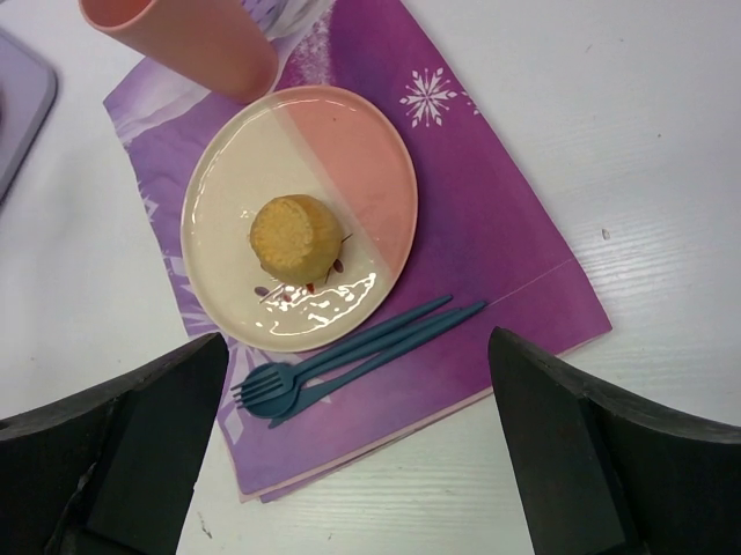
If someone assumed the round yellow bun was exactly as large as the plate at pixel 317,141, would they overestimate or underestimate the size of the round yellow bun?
overestimate

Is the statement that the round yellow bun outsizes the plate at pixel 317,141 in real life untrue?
yes

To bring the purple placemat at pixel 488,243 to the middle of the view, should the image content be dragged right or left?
left

